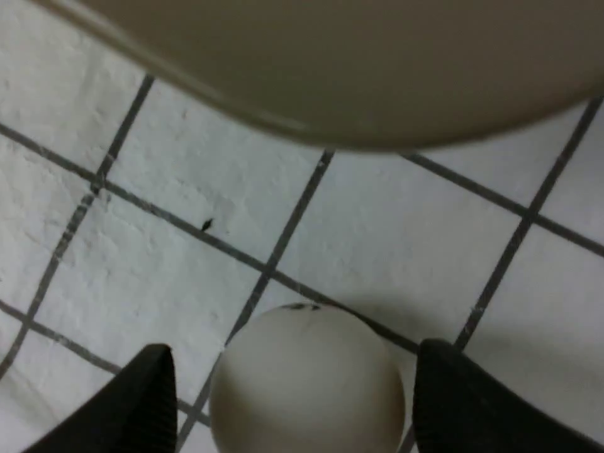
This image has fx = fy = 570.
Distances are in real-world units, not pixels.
> Any idea how far the spot at pixel (446, 407) is from the spot at pixel (476, 236)?
about 5.6 centimeters
> How far away from the viewer does the spot at pixel (583, 165) sit?
about 14.2 centimeters
> Which is farther out, the spot at pixel (474, 194) or the spot at pixel (446, 407)?
the spot at pixel (474, 194)
> What's the range from the camera to the spot at pixel (340, 167)?
about 14.5 centimeters
